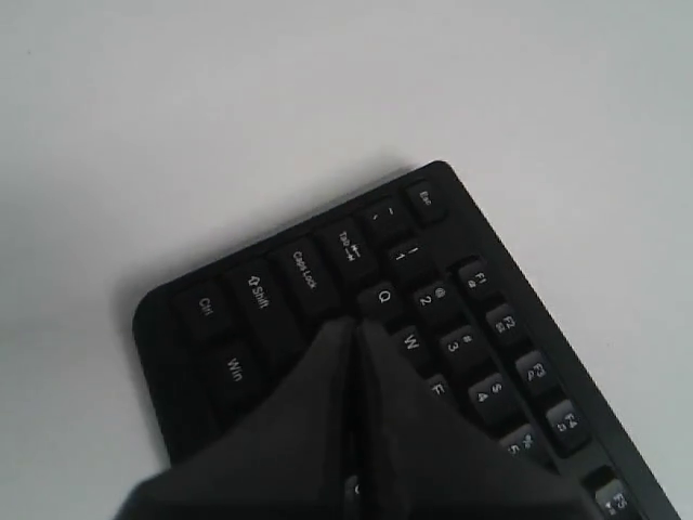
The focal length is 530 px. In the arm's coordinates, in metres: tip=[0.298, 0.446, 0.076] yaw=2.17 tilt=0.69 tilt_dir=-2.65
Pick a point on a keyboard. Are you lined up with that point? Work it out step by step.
Keyboard: at (260, 293)
Where the gripper would land, going straight down: (321, 400)
Gap right in the image ≈ -0.025 m
Gap up in the image ≈ 0.036 m
Image right, in the arm's axes = (cos(yaw), sin(yaw)) = (cos(2.17), sin(2.17)) = (-0.564, 0.826)
Image up, in the arm's axes = (-sin(yaw), cos(yaw)) = (-0.826, -0.564)
Move = gap right * image right + gap up * image up = -0.025 * (-0.564, 0.826) + 0.036 * (-0.826, -0.564) = (-0.016, -0.041) m
New position = tip + move = (0.298, 0.446) + (-0.016, -0.041) = (0.282, 0.405) m
Distance to move = sqrt((-0.016)^2 + (-0.041)^2) = 0.044 m
Lined up (within 0.02 m)? 0.044 >= 0.02, so no
